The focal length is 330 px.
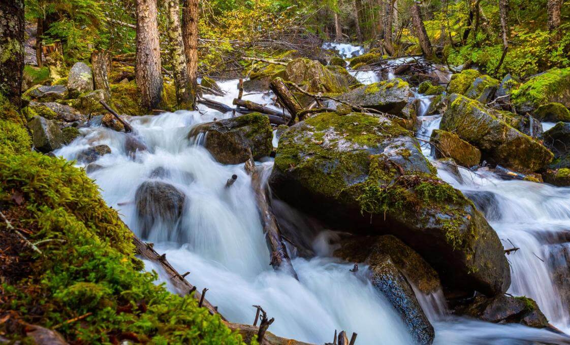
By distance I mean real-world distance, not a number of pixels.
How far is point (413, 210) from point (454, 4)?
2330 centimetres

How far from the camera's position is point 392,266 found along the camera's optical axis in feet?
13.0

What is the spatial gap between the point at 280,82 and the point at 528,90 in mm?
9028

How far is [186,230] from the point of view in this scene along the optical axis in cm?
476

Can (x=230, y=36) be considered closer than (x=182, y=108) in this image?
No

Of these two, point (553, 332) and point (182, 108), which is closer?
point (553, 332)

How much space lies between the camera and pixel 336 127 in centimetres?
540

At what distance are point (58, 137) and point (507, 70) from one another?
16056 millimetres

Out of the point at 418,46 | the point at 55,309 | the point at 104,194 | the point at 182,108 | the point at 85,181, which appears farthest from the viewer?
the point at 418,46

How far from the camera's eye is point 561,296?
15.5ft

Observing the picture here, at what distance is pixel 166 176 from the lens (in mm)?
6051

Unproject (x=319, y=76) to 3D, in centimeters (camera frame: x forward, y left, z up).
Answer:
(1250, -130, 362)

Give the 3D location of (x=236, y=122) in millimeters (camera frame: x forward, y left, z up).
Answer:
(7039, 1023, 1066)

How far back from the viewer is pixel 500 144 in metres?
8.20

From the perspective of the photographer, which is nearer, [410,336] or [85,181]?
[85,181]

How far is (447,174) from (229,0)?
57.9ft

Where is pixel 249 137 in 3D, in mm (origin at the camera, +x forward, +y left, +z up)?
(6918, 739, 729)

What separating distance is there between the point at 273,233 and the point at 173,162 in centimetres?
319

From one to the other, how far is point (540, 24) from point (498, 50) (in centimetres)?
241

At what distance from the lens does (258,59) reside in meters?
11.9

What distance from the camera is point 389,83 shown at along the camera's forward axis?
10.0 metres

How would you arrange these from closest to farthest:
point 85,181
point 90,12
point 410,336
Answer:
point 85,181 → point 410,336 → point 90,12

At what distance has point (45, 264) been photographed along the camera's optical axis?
106cm
